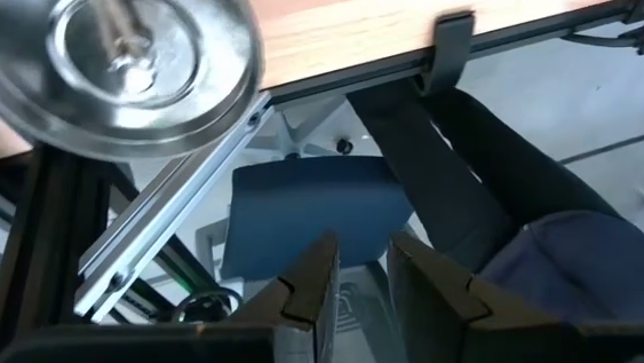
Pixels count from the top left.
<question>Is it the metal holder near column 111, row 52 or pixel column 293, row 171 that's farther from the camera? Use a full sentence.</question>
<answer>Of the metal holder near column 111, row 52 and pixel column 293, row 171, the one farther from the camera is pixel column 293, row 171.</answer>
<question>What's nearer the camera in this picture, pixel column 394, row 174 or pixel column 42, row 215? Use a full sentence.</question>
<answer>Between pixel column 42, row 215 and pixel column 394, row 174, the nearer to the camera turns out to be pixel column 42, row 215.</answer>
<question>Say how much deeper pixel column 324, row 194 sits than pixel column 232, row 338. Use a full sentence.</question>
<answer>Relative to the camera, pixel column 324, row 194 is deeper than pixel column 232, row 338 by 86.0 centimeters.</answer>
